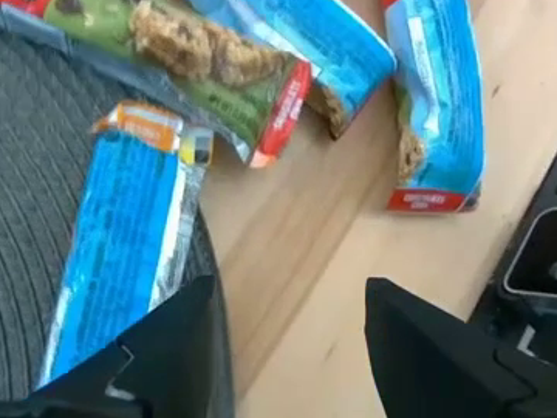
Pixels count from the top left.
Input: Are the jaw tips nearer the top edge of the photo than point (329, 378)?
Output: Yes.
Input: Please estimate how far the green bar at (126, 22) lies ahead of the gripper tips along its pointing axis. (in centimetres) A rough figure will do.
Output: 6 cm.
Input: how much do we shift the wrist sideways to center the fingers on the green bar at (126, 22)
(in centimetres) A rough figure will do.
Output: 5 cm to the left.
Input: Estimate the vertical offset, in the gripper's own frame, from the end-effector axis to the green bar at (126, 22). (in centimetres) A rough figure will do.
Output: 6 cm up.
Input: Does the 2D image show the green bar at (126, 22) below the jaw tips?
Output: No.
